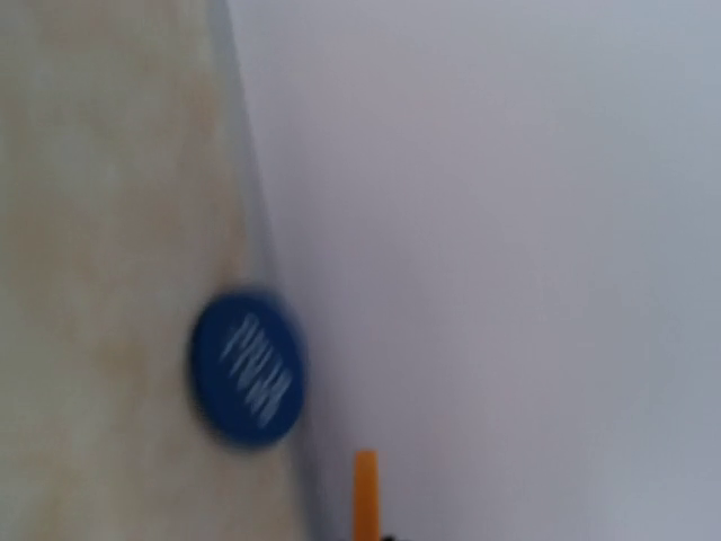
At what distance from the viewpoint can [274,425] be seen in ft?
0.581

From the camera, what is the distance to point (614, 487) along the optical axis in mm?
157

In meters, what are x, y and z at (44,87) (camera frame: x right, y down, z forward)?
(-0.079, -0.047, 0.132)

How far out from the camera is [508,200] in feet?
0.560

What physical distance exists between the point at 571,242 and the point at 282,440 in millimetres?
110

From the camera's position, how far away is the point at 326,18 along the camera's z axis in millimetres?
200

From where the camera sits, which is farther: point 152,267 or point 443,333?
point 443,333

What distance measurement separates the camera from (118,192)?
148 millimetres

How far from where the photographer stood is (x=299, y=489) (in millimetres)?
185

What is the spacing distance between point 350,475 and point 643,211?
129 mm

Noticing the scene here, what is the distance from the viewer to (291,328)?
194 mm

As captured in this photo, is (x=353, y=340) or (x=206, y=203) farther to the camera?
(x=353, y=340)

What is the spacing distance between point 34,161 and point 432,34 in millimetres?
126

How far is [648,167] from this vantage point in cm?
14.9

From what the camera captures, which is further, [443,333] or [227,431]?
[443,333]

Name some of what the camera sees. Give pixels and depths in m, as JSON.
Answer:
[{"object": "blue disc", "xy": [248, 366], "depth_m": 0.173}]

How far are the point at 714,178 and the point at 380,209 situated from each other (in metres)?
0.104

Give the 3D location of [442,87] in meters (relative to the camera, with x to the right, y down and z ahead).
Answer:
(0.028, -0.059, 0.179)
